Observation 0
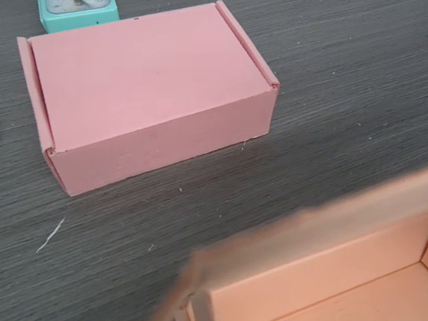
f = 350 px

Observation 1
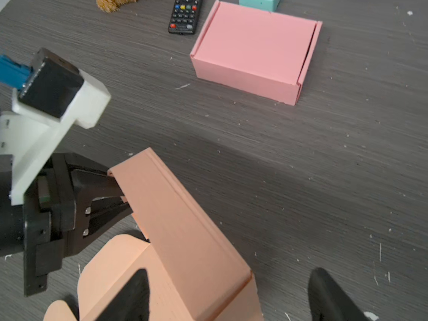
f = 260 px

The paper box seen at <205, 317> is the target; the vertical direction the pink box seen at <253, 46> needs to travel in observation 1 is down.
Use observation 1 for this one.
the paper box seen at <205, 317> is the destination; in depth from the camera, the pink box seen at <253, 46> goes closer
